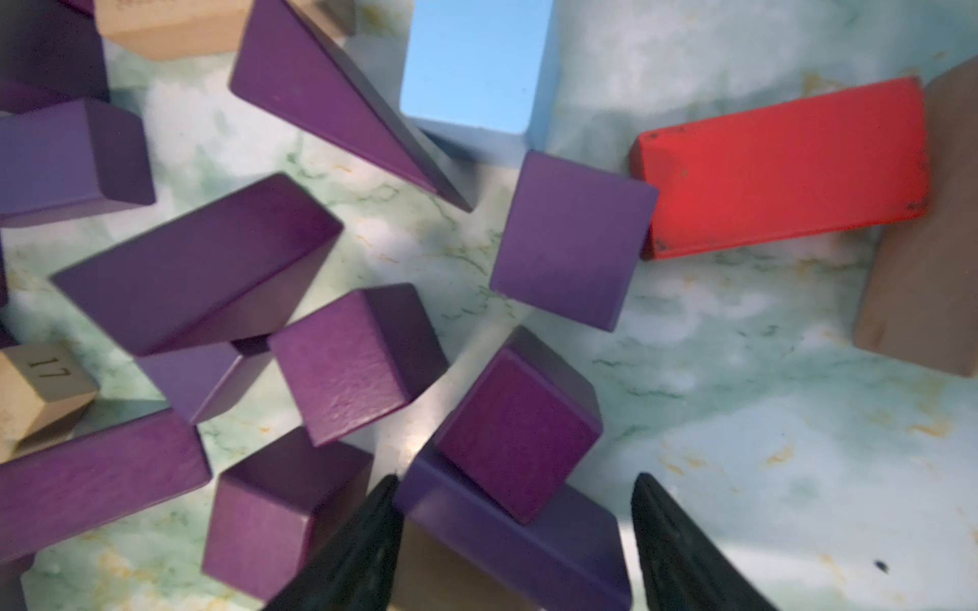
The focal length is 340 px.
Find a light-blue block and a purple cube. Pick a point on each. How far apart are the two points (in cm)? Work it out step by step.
Light-blue block: pixel (477, 64), depth ~ 7.6 cm
Purple cube: pixel (518, 433), depth ~ 8.2 cm
Gap in the image plane ~ 8.0 cm
Depth gap = 8.2 - 7.6 = 0.6 cm
Distance = sqrt(gap in the image plane**2 + depth gap**2) = sqrt(8.0**2 + 0.6**2) = 8.0 cm
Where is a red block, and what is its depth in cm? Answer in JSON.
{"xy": [783, 169], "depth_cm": 8.3}
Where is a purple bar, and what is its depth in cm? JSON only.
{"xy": [528, 545], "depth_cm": 8.2}
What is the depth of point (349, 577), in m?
0.067
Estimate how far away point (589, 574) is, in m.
0.080
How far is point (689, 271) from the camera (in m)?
0.101
